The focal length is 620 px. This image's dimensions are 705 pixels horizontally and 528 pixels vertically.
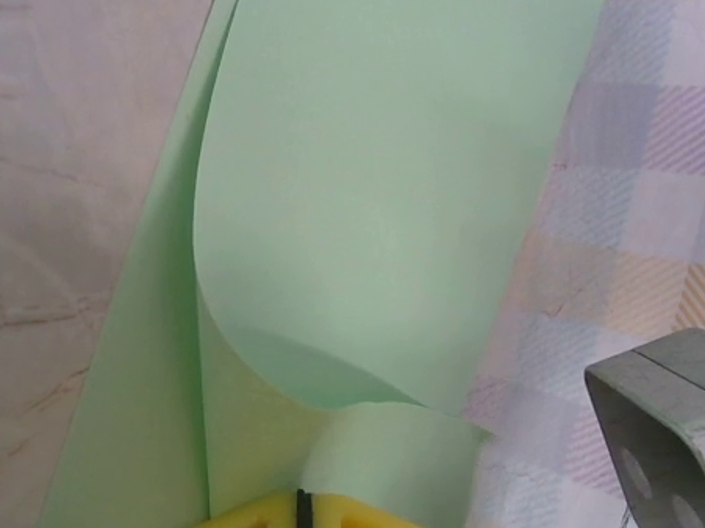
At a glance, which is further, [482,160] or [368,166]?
[482,160]

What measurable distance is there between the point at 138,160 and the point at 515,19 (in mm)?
94

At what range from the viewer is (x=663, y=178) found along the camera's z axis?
13.75 inches

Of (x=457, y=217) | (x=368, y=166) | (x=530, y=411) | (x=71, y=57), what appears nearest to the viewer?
(x=71, y=57)

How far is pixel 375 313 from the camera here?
0.105 m

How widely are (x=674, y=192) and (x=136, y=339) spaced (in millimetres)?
406

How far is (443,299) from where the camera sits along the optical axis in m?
0.126

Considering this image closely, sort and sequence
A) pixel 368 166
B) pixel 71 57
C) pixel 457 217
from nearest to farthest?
1. pixel 71 57
2. pixel 368 166
3. pixel 457 217

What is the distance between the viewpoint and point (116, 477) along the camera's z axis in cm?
6.4

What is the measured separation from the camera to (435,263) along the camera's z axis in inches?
4.73

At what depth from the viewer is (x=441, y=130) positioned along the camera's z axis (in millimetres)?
111

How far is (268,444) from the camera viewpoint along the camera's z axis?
86 mm

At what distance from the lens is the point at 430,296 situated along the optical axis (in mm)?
121

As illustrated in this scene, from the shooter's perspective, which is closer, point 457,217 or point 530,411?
point 457,217

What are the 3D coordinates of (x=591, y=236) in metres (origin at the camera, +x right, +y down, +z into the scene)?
(0.087, -0.010, 0.233)

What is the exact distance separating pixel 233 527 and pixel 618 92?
202 mm

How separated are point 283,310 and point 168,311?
0.020m

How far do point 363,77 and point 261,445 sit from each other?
0.054 meters

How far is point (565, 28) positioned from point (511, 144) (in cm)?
3.3

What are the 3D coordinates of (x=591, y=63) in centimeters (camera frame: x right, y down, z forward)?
(6.8, -5.7, 18.5)

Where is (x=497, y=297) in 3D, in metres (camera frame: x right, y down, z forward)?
(0.035, 0.008, 0.152)

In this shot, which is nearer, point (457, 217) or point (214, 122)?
point (214, 122)

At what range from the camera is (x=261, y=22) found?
0.071 meters
